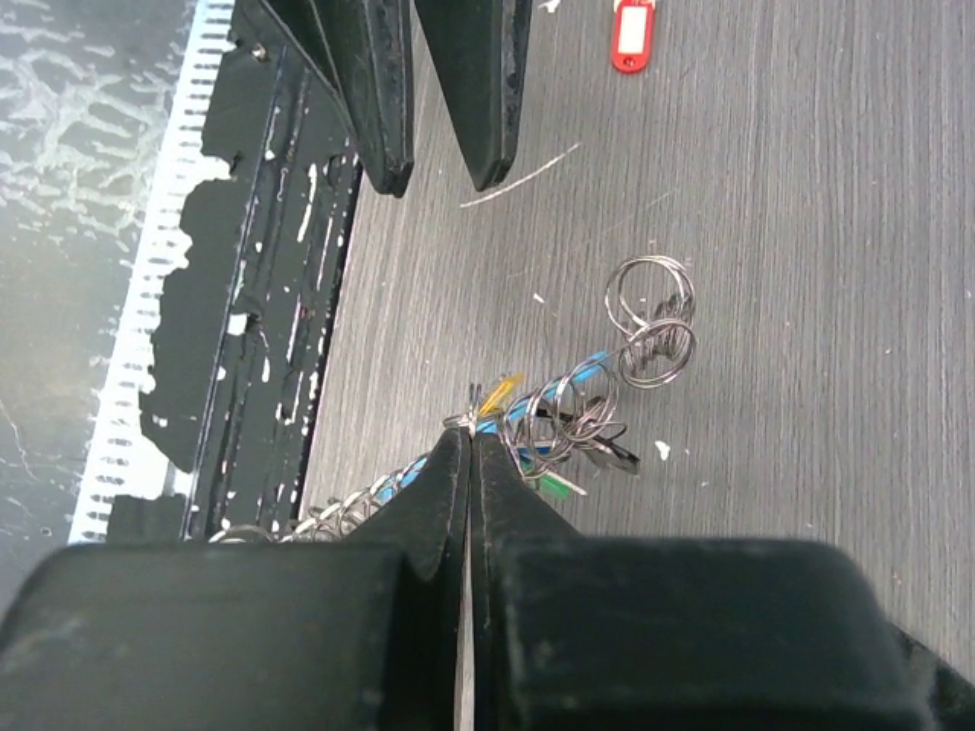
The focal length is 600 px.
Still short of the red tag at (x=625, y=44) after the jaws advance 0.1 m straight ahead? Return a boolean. True
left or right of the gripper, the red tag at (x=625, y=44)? Right
